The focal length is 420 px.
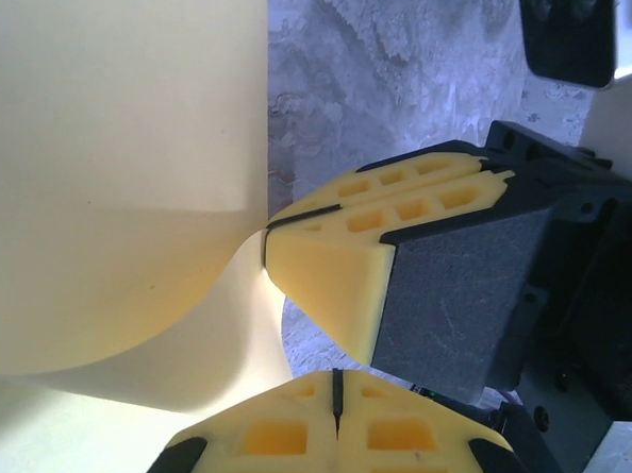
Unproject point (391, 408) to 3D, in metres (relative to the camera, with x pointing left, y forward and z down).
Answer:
(-0.013, 0.072, 0.030)

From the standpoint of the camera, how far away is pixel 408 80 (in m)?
0.20

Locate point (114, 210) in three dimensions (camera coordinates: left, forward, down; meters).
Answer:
(0.042, 0.087, -0.005)

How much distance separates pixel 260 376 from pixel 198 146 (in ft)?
0.28

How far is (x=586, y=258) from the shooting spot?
0.320ft

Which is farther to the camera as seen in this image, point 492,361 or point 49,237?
point 492,361

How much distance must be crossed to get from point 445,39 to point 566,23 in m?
0.13

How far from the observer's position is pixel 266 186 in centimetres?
12.7

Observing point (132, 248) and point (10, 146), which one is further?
point (132, 248)

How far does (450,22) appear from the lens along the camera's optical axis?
22.3 cm

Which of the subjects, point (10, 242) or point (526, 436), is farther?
point (526, 436)

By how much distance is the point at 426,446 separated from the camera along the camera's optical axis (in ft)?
0.22

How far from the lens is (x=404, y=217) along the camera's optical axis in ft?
0.34

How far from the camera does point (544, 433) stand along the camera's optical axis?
109 mm

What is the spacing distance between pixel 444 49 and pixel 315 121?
0.421 feet

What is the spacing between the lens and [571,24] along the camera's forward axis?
0.10 m

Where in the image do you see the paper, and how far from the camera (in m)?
[113,142], 0.083 m

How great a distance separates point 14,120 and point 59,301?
0.112 ft
